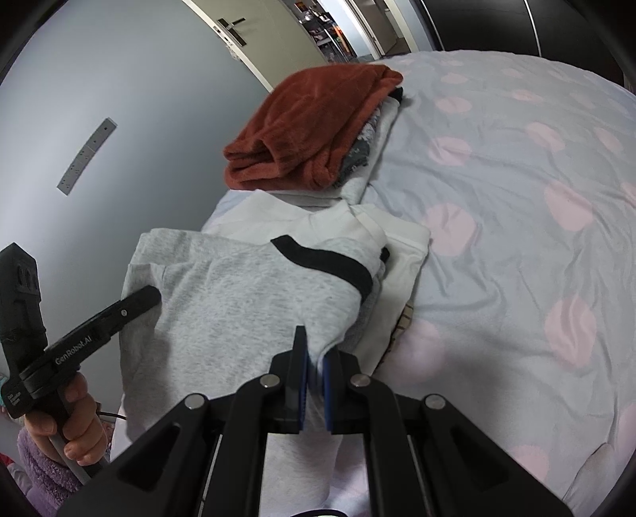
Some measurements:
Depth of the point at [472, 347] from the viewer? About 17.3 cm.
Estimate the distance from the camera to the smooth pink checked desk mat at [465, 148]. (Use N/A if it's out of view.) N/A
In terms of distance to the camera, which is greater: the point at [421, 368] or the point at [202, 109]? The point at [202, 109] sits farther back.
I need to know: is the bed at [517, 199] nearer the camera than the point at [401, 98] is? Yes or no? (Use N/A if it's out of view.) yes
